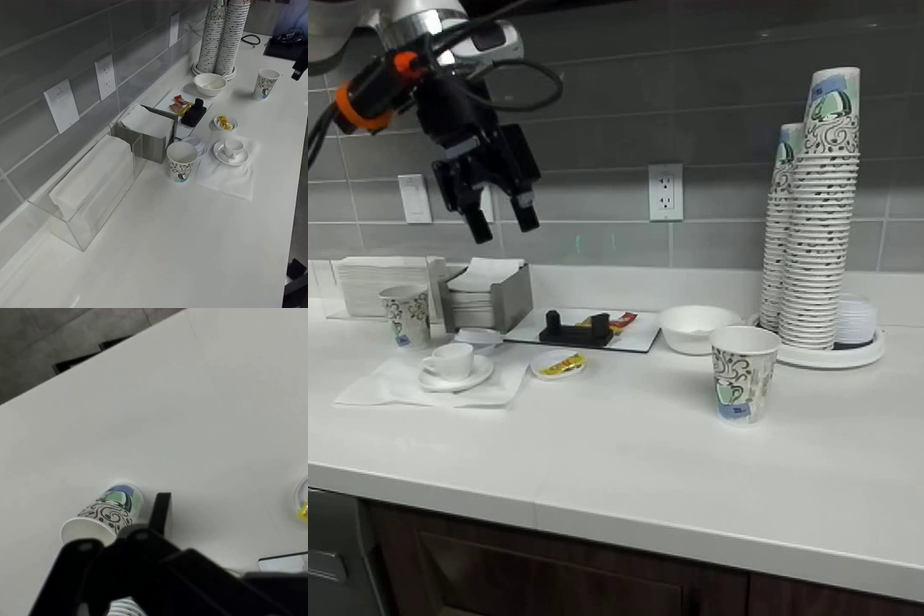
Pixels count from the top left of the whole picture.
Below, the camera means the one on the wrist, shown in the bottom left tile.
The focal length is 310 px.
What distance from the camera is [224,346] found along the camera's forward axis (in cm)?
36.3

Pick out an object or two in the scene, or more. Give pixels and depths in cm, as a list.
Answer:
- bowl [305, 490]: 41.1 cm

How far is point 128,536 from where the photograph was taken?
4.64 inches

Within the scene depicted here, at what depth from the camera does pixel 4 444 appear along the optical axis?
551mm

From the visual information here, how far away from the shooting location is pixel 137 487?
50.3 centimetres

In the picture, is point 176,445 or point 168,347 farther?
point 176,445

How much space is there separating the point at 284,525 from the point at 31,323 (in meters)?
1.382

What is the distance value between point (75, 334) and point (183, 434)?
3.650 ft

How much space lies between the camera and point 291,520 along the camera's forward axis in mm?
439

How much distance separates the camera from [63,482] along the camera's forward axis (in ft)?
1.798

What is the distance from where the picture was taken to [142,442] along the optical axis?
0.463 metres

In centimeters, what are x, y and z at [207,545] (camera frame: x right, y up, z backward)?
(8.8, -13.8, -51.0)

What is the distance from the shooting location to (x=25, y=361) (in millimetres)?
1512

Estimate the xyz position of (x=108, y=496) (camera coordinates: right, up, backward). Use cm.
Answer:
(-6.4, -5.0, -47.2)

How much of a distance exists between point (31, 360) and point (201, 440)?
1.300 meters

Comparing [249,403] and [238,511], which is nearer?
[249,403]

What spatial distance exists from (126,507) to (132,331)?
999 millimetres

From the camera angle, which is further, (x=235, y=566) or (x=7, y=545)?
(x=7, y=545)
